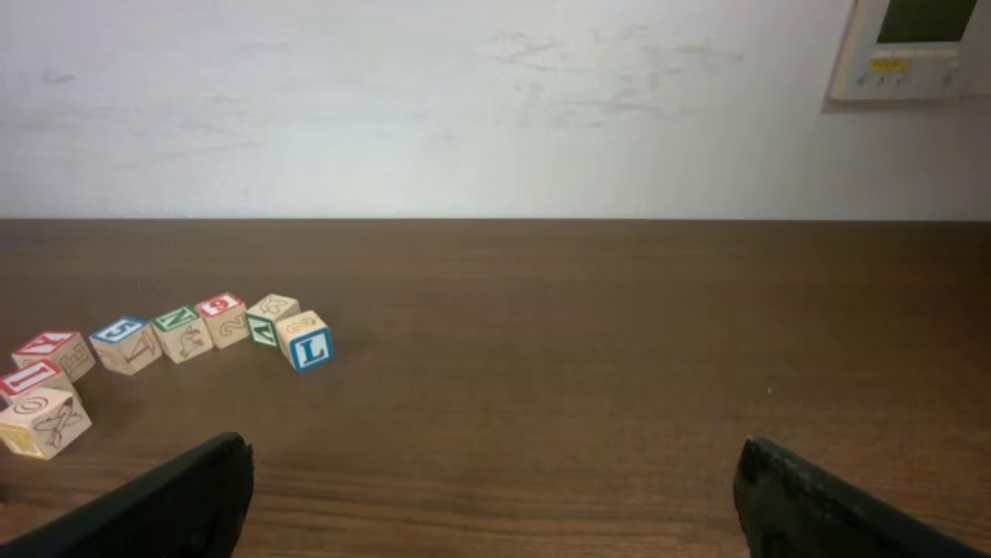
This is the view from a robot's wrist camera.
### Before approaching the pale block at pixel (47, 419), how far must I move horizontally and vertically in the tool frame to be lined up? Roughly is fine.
left: 28cm and down: 14cm

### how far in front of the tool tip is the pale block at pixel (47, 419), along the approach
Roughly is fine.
17cm

